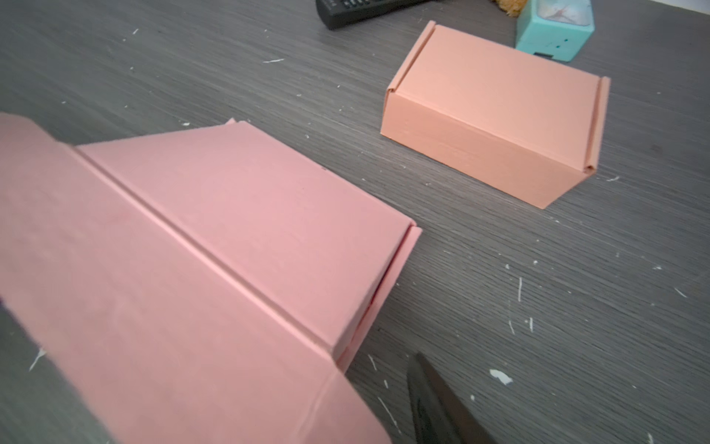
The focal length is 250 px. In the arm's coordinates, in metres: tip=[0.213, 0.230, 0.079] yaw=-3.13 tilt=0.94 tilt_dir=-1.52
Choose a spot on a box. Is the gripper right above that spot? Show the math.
Box: at (501, 113)
Where the gripper would land: (343, 363)
Offset right in the picture ≈ 0.124 m
Offset up in the picture ≈ 0.155 m
Picture right, in the arm's axes = (cos(yaw), sin(yaw)) = (cos(-3.13), sin(-3.13)) = (-1.000, -0.012)
Picture up, in the arm's axes = (-sin(yaw), cos(yaw)) = (0.012, -1.000)
Move = offset right × picture right + offset up × picture up = 0.124 × (-1.000, -0.012) + 0.155 × (0.012, -1.000) = (-0.122, -0.156) m
New position = tip + move = (0.213, 0.230) + (-0.122, -0.156) = (0.091, 0.074) m
Distance to move = √((-0.122)² + (-0.156)²) = 0.198 m
Lined up (within 0.02 m)? 0.198 ≥ 0.02, so no
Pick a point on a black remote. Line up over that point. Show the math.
Black remote: at (344, 16)
Where the gripper would land: (343, 363)
Offset right in the picture ≈ 0.008 m
Offset up in the picture ≈ 0.330 m
Picture right, in the arm's axes = (cos(yaw), sin(yaw)) = (cos(-3.13), sin(-3.13)) = (-1.000, -0.012)
Picture up, in the arm's axes = (-sin(yaw), cos(yaw)) = (0.012, -1.000)
Move = offset right × picture right + offset up × picture up = 0.008 × (-1.000, -0.012) + 0.330 × (0.012, -1.000) = (-0.004, -0.330) m
New position = tip + move = (0.213, 0.230) + (-0.004, -0.330) = (0.209, -0.100) m
Distance to move = √((-0.004)² + (-0.330)²) = 0.330 m
Already lined up (within 0.02 m)? 0.330 ≥ 0.02, so no
